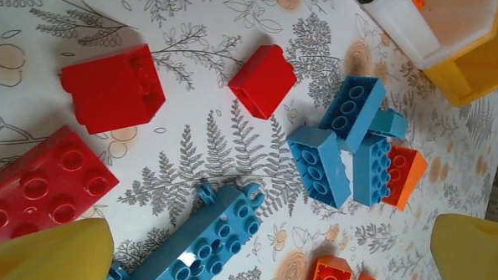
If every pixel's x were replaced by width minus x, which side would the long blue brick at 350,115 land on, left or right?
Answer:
left
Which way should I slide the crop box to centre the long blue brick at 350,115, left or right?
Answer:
right
